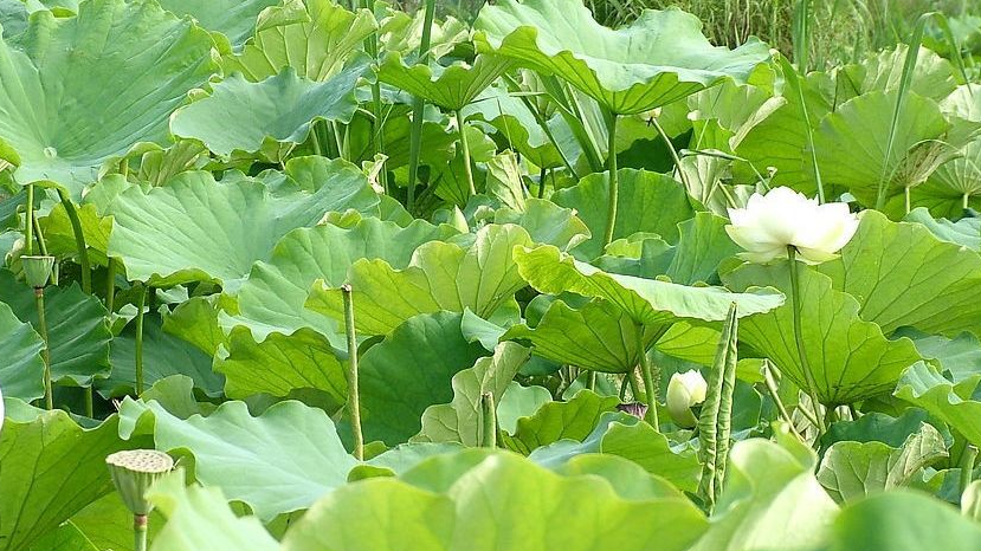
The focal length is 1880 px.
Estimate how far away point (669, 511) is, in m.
1.399
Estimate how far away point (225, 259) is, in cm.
316.4
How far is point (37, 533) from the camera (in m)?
2.109
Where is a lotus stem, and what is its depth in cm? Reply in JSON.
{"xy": [800, 343], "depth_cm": 245.8}
